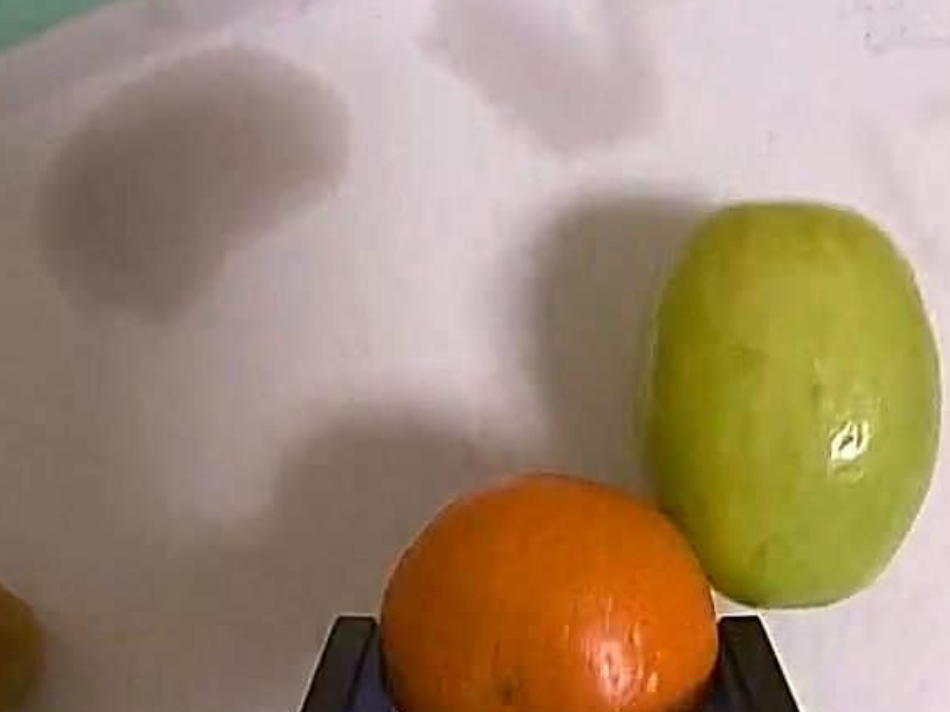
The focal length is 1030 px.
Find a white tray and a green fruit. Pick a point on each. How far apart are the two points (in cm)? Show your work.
White tray: pixel (146, 286), depth ≈ 16.7 cm
Green fruit: pixel (788, 361), depth ≈ 11.3 cm
Offset across the image ≈ 9.6 cm
Depth offset = 16.7 − 11.3 = 5.4 cm
Distance = √(offset across the image² + depth offset²) = √(9.6² + 5.4²) = 11.0 cm
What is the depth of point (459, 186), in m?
0.164
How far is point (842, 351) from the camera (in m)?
0.112
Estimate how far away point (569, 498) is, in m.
0.114
